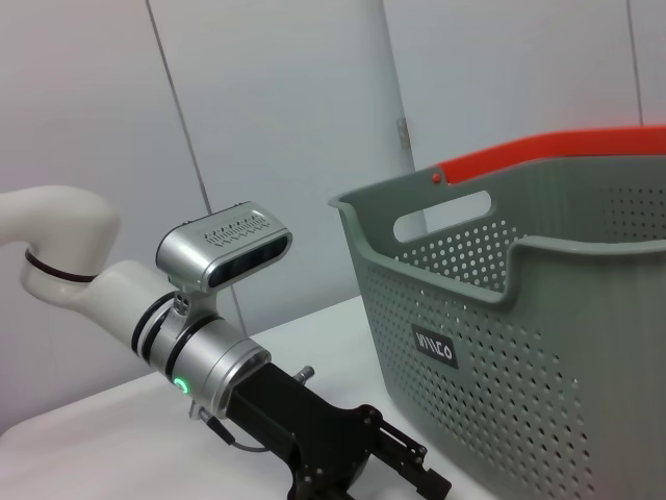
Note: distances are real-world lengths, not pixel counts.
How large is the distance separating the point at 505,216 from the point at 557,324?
33.9 centimetres

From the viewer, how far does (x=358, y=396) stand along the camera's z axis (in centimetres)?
62.7

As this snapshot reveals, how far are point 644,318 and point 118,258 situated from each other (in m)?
0.694

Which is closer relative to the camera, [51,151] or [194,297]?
[194,297]

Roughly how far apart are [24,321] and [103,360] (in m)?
0.109

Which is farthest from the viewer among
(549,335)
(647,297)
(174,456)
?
(174,456)

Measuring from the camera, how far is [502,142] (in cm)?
72.6

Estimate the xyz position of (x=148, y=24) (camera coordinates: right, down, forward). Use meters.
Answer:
(-0.236, -0.281, 0.786)

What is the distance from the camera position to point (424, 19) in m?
0.787

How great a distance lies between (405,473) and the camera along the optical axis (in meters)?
0.439

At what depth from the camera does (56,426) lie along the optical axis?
28.93 inches

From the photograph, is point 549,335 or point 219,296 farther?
point 219,296

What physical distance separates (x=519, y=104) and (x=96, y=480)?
56.7 centimetres

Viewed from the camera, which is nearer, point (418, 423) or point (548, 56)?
point (418, 423)

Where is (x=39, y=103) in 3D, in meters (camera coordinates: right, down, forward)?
(-0.359, -0.177, 0.762)

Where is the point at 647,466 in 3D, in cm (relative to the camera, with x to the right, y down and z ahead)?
(14.6, 10.1, 30.1)

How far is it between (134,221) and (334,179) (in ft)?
0.917

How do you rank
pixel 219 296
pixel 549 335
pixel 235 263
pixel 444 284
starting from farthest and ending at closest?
pixel 219 296 → pixel 235 263 → pixel 444 284 → pixel 549 335

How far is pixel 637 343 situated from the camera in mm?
284

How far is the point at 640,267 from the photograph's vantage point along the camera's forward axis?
268mm

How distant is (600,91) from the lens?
22.77 inches

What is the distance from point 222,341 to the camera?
18.59 inches

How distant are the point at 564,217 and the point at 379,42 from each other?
15.69 inches
